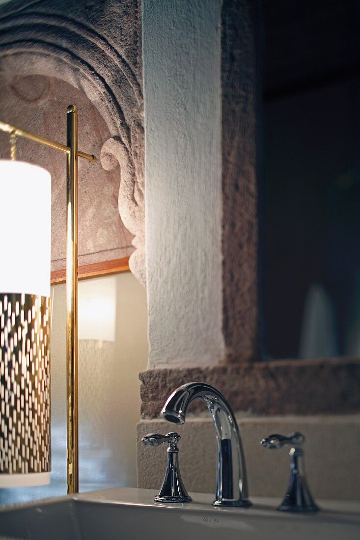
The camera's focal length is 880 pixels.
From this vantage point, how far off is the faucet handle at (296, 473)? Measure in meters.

~1.1 m

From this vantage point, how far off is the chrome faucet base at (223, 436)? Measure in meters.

~1.2 m

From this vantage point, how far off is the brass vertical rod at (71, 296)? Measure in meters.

~1.4 m

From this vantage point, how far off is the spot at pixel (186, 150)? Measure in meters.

~1.3 m

